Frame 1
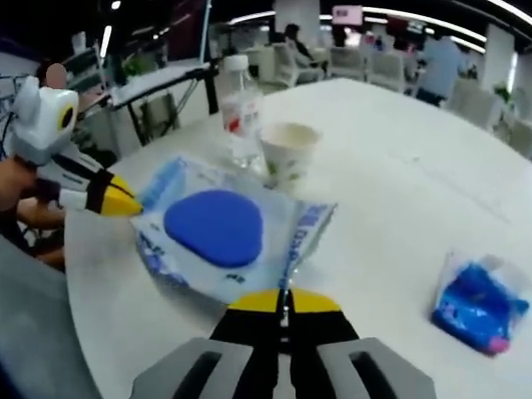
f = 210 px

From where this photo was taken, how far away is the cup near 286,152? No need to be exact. 235 millimetres.
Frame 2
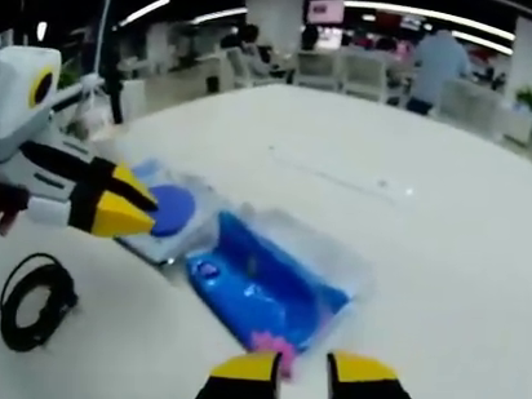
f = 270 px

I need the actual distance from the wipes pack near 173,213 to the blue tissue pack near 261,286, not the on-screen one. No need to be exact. 147 millimetres.
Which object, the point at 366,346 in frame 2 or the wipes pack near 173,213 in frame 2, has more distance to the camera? The wipes pack near 173,213 in frame 2.
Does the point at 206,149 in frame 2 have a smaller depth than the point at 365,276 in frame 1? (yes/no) No.
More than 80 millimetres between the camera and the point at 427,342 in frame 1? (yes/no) Yes.
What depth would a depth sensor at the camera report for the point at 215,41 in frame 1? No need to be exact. 4113 millimetres.
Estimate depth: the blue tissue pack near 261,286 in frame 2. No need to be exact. 203 millimetres.
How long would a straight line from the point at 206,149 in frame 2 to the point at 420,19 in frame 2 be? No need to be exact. 3249 millimetres.
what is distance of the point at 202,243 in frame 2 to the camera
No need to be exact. 242 millimetres.
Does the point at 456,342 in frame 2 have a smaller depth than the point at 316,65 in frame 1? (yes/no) Yes.
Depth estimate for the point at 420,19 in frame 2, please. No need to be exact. 2276 millimetres.
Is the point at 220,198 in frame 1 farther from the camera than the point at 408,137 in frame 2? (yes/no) No.
